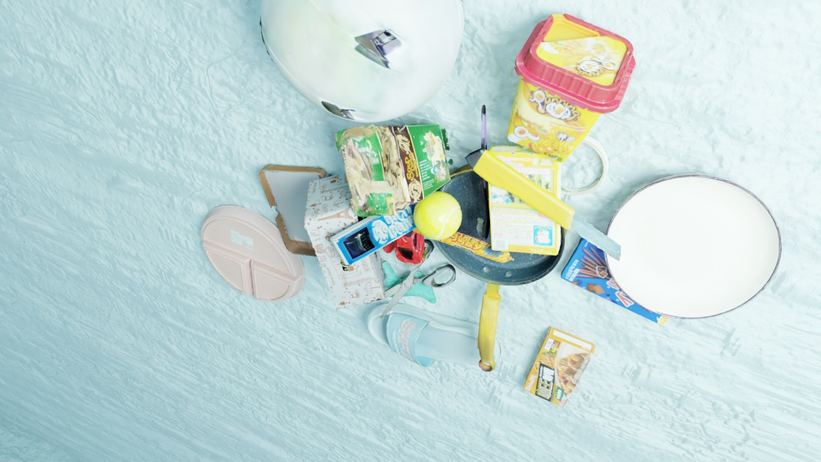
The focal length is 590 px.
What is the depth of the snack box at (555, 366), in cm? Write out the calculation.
Edge pixels: (573, 335), (544, 399)
Real span ≈ 11.5 cm
Apparent span = √((573 - 544)² + (399 - 335)²) = 70 px
Depth = focal length · real span / apparent span = 590 · 11.5 / 70 = 96.9 cm
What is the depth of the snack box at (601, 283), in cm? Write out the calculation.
Edge pixels: (568, 260), (668, 318)
Real span ≈ 15.9 cm
Apparent span = √((668 - 568)² + (318 - 260)²) = 116 px
Depth = focal length · real span / apparent span = 590 · 15.9 / 116 = 80.9 cm
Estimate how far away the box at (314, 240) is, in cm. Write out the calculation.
Edge pixels: (291, 165), (355, 305)
Real span ≈ 24.6 cm
Apparent span = √((355 - 291)² + (305 - 165)²) = 154 px
Depth = focal length · real span / apparent span = 590 · 24.6 / 154 = 94.2 cm
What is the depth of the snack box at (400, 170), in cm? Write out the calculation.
Edge pixels: (344, 170), (448, 170)
Real span ≈ 13.9 cm
Apparent span = 448 - 344 = 104 px
Depth = focal length · real span / apparent span = 590 · 13.9 / 104 = 78.9 cm
